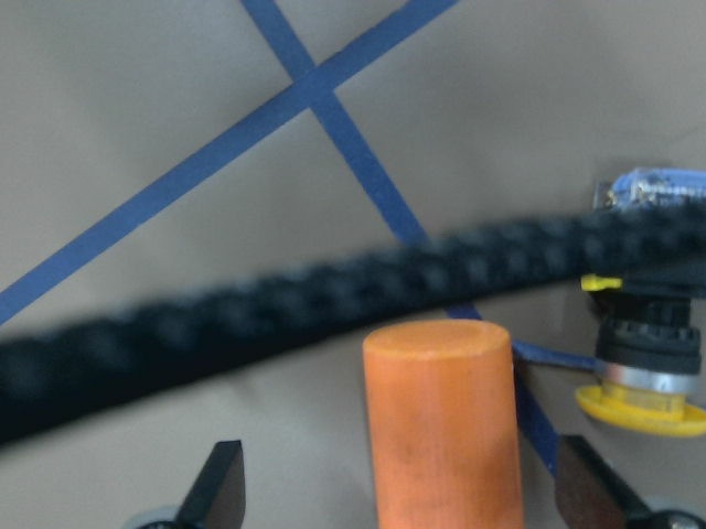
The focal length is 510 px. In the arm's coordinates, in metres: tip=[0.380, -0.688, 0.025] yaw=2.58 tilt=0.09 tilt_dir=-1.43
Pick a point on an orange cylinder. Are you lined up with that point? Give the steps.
Orange cylinder: at (439, 388)
Where the gripper would land: (395, 449)
Gap right in the image ≈ 0.013 m
Gap up in the image ≈ 0.023 m
Image right, in the arm's axes = (cos(yaw), sin(yaw)) = (cos(2.58), sin(2.58)) = (-0.846, 0.533)
Image up, in the arm's axes = (-sin(yaw), cos(yaw)) = (-0.533, -0.846)
Move = gap right × image right + gap up × image up = 0.013 × (-0.846, 0.533) + 0.023 × (-0.533, -0.846) = (-0.023, -0.013) m
Goal = tip + move = (0.380, -0.688) + (-0.023, -0.013) = (0.357, -0.701) m
Length of the move = √((-0.023)² + (-0.013)²) = 0.026 m
Lined up (within 0.02 m)? 0.026 ≥ 0.02, so no
